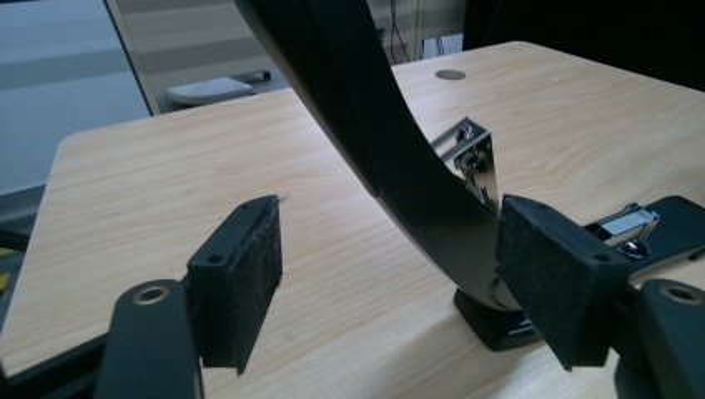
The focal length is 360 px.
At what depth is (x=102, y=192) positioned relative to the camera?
0.357m

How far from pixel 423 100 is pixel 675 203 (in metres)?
0.302

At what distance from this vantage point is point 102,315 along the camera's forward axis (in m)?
0.246

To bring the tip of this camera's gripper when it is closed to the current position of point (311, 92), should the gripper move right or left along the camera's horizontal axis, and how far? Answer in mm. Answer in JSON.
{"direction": "left", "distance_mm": 20}

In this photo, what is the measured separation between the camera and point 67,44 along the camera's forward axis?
1086 mm

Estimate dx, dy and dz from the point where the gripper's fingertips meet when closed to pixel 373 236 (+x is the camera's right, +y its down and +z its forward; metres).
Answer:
(0.007, 0.024, 0.183)

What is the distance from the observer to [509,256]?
9.6 cm

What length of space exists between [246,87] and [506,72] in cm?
158.3

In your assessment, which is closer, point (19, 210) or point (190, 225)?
point (190, 225)

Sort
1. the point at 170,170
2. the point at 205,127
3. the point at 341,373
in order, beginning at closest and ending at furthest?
the point at 341,373
the point at 170,170
the point at 205,127

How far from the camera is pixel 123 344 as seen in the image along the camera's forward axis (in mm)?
53

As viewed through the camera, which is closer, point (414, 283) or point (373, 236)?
point (414, 283)

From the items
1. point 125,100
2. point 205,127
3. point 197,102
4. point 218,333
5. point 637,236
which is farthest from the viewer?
point 197,102

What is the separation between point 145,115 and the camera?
129.8 centimetres

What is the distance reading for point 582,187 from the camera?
340 millimetres

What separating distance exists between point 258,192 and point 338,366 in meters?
0.191

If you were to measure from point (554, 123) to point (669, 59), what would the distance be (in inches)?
41.36

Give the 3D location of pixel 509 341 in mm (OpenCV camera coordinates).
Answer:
(91, 83, 210)

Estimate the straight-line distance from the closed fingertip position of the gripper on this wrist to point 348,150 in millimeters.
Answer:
26

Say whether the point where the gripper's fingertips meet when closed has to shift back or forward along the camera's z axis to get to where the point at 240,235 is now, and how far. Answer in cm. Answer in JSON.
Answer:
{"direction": "back", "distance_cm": 3.4}

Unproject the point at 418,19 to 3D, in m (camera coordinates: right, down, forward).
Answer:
(0.293, -0.812, 1.621)

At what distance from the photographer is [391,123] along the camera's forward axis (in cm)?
10.2

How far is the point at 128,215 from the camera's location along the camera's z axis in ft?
1.077

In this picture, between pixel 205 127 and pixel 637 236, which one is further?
pixel 205 127

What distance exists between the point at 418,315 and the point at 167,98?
6.483ft

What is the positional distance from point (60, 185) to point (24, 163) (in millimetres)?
1189

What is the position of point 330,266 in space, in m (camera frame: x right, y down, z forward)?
(-0.018, 0.051, 0.273)
